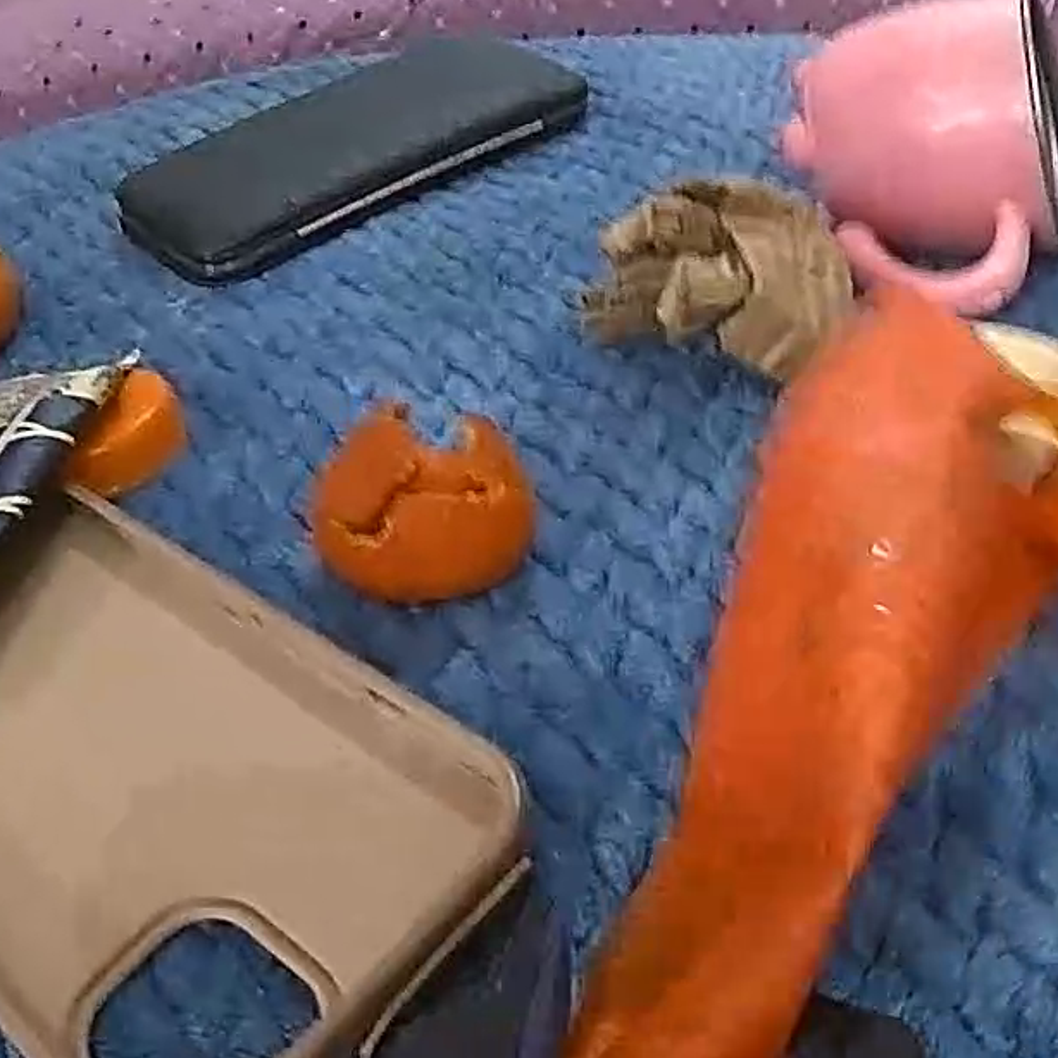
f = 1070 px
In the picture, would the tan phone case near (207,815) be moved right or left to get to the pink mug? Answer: right
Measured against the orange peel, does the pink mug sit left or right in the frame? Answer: right
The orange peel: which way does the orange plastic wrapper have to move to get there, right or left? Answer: left
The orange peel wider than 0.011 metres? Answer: yes
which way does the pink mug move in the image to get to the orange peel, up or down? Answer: down
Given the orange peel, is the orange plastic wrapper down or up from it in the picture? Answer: down
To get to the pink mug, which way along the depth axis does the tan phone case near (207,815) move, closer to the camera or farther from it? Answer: farther
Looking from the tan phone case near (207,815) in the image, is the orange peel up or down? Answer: up
